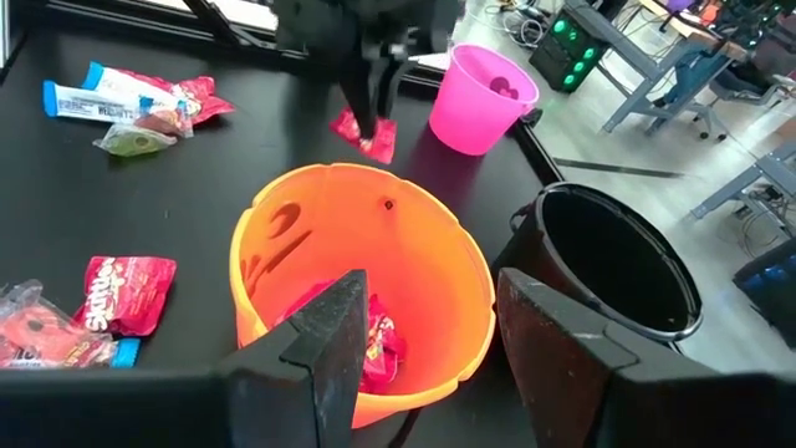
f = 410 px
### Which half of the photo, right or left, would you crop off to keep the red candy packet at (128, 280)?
right

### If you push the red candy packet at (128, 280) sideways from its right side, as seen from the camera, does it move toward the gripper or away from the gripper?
away from the gripper

